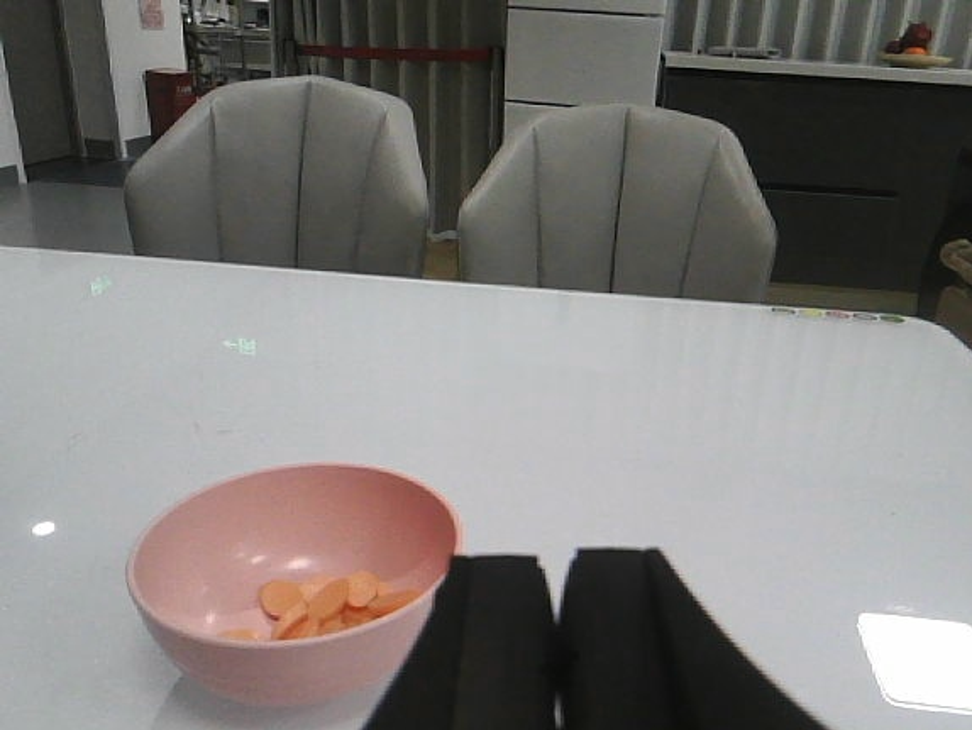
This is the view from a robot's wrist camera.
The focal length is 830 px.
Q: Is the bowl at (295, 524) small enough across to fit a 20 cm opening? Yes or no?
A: Yes
